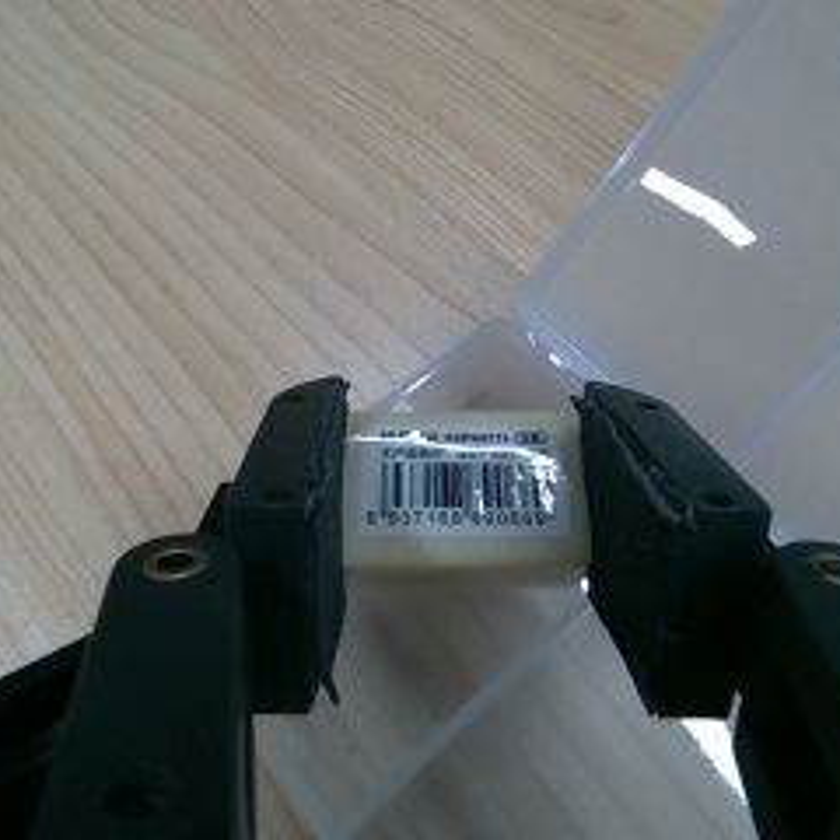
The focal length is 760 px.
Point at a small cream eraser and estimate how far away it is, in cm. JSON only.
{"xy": [460, 491], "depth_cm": 9.5}
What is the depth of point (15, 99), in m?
0.18
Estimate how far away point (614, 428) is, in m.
0.09
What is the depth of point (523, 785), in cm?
11.1
